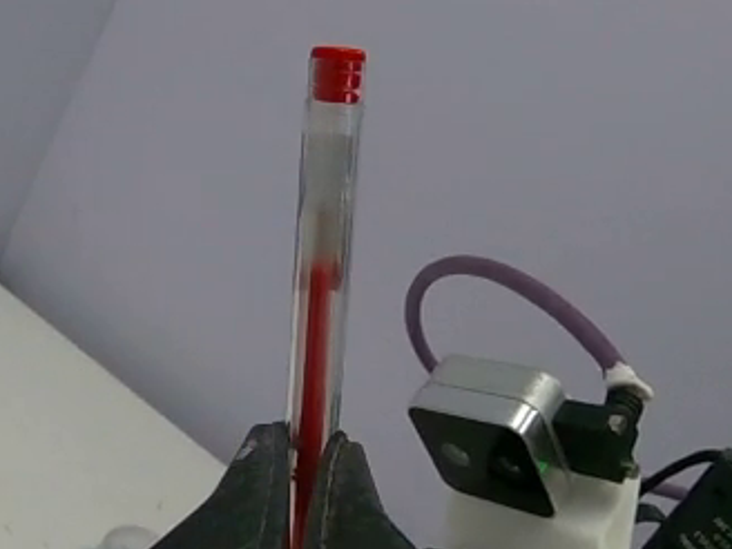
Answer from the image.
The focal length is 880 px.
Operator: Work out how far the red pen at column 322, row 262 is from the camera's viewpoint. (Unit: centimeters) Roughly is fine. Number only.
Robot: 14
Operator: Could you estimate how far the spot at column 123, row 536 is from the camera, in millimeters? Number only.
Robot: 571
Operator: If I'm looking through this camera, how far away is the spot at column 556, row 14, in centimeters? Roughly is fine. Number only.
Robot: 76
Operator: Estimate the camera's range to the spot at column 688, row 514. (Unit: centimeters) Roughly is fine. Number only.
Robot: 29
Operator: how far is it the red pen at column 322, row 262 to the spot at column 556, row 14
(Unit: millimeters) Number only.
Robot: 684
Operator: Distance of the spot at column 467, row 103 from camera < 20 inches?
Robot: no
